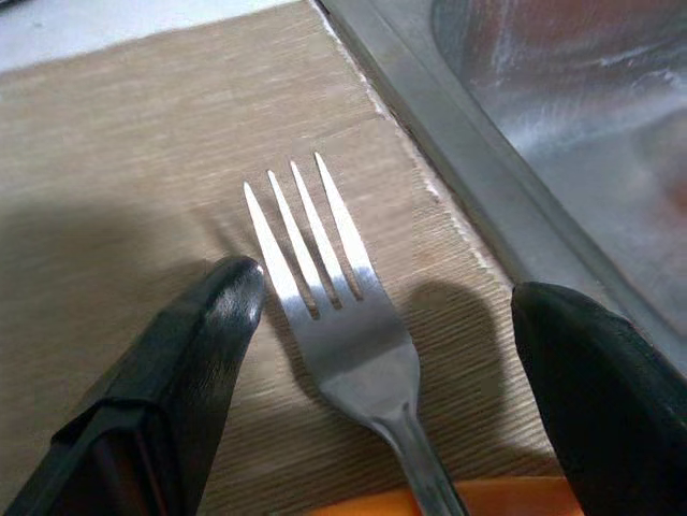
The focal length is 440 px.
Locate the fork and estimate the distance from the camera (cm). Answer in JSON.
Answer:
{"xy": [365, 360], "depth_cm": 11.2}

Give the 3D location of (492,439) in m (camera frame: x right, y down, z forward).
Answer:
(0.034, 0.042, 0.104)

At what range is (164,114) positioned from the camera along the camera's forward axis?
17.2 centimetres

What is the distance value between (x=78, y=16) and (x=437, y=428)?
0.249m

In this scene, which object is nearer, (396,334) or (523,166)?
(396,334)

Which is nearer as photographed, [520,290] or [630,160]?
[520,290]

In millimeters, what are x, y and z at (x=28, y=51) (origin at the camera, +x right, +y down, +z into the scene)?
(-148, -98, 201)

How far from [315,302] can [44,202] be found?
0.104 m

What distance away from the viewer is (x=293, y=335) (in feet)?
0.392

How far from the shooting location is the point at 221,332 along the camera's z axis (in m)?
0.082

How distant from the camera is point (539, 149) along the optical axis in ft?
1.267

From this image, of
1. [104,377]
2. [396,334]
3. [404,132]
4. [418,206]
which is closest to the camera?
[104,377]

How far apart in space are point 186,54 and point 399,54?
9.5 centimetres

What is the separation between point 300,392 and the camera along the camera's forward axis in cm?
11.2

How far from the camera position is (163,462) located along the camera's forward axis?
0.063 m

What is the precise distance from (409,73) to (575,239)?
96 millimetres

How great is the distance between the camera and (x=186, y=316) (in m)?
0.076

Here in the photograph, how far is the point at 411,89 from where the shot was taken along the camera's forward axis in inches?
6.95
